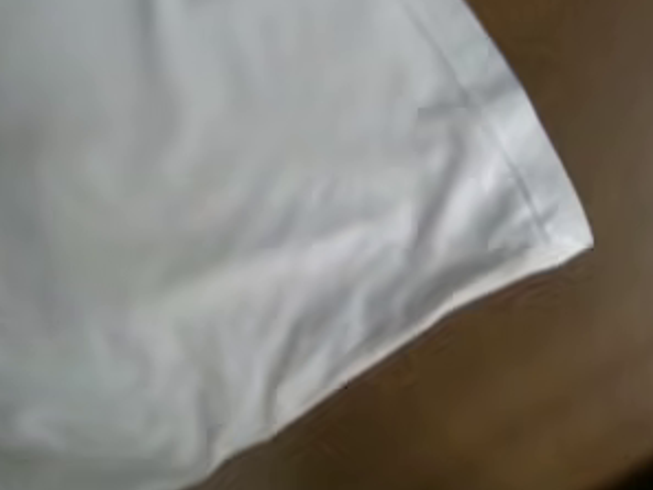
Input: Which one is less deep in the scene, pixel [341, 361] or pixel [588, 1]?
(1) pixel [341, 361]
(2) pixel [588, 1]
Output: 2
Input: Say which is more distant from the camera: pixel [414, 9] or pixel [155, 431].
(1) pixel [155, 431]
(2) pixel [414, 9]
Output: 1
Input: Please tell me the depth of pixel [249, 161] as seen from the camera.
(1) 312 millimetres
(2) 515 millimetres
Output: 1
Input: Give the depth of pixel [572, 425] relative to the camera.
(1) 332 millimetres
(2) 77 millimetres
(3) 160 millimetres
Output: 1
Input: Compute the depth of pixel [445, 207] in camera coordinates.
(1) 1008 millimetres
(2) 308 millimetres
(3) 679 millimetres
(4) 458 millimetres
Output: 2
